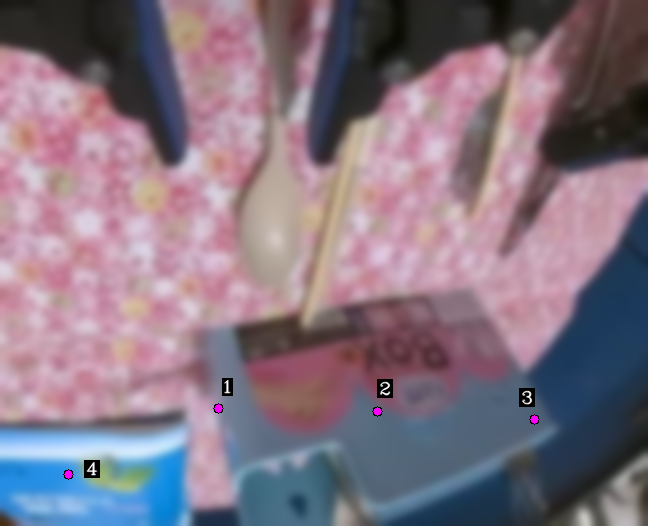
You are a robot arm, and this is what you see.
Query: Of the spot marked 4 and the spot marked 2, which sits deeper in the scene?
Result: Probably the spot marked 4.
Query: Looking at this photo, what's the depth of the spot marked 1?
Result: The depth is 22.3cm.
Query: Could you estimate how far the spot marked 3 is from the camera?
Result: Looks like 22.1cm.
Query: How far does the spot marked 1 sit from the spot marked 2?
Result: My estimate is 8.8cm.
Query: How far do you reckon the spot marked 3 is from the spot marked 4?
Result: About 32.7cm, straight-line.
